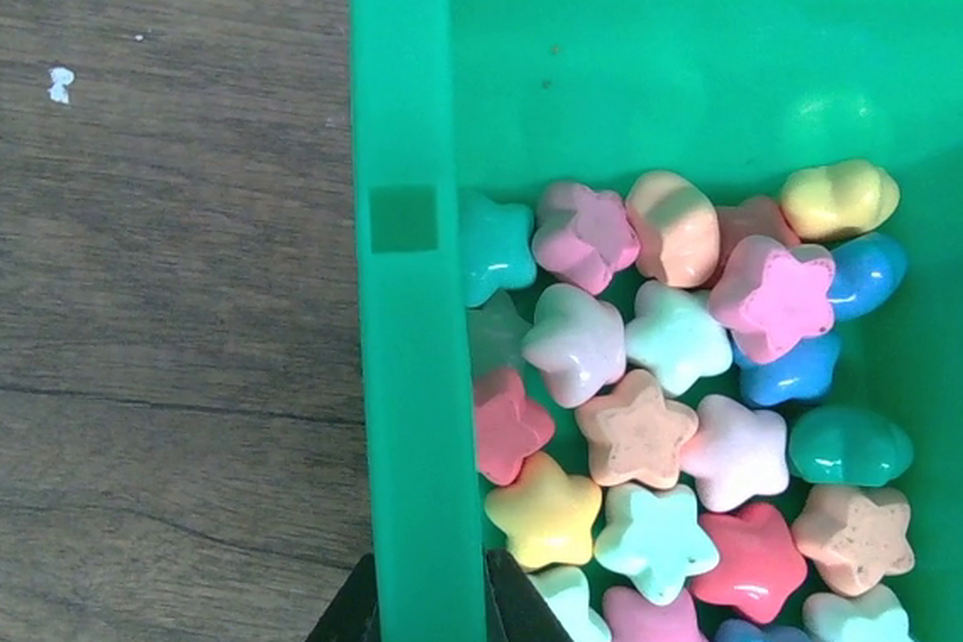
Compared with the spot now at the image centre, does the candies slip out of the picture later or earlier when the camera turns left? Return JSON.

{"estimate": "earlier"}

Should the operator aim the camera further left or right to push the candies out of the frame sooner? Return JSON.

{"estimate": "left"}

